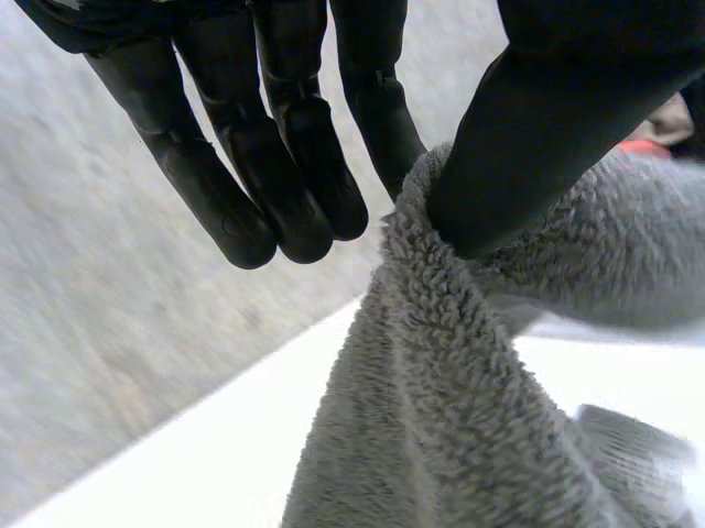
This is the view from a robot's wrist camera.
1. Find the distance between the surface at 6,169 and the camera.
20.2 inches
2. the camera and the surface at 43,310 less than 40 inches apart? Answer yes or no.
yes
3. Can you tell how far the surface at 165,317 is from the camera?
24.0 inches
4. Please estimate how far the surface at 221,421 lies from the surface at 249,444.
4.0 inches
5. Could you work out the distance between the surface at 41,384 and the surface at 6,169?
10.3 inches
